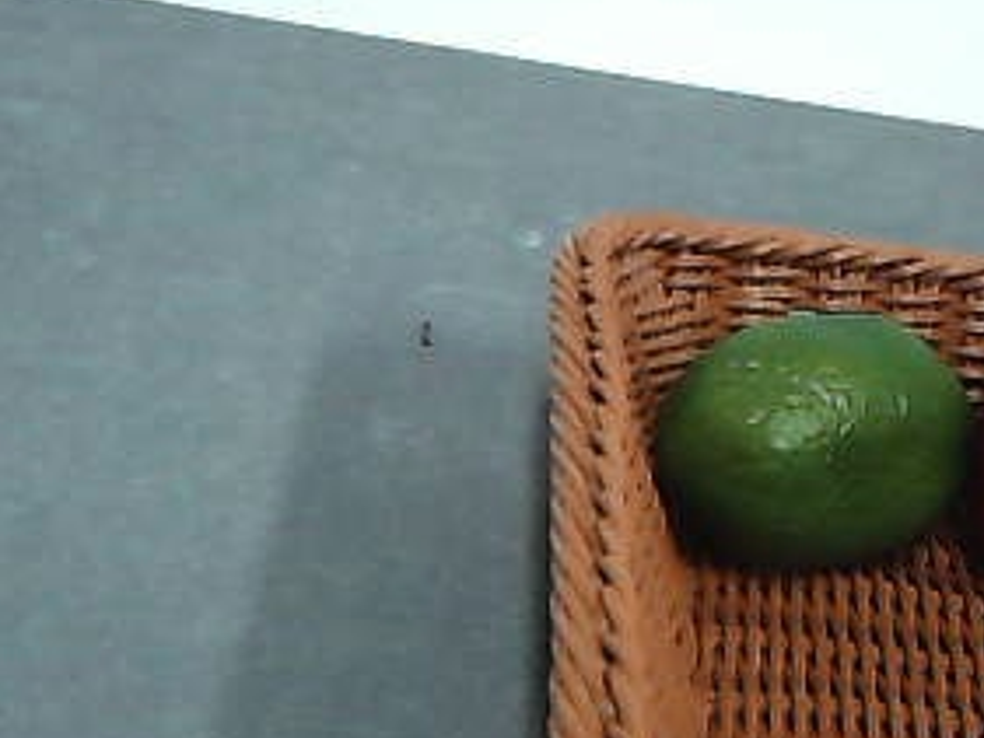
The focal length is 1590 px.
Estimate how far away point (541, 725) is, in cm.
32.8
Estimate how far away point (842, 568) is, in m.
0.373
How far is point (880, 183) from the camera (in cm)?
65.8
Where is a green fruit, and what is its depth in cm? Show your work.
Location: (817, 428)
Endpoints: (656, 440), (968, 440)
Apparent size = 968 - 656 = 312 px
Real size ~ 7.2 cm
Distance = focal length * real size / apparent size = 1590 * 7.2 / 312 = 36.7 cm
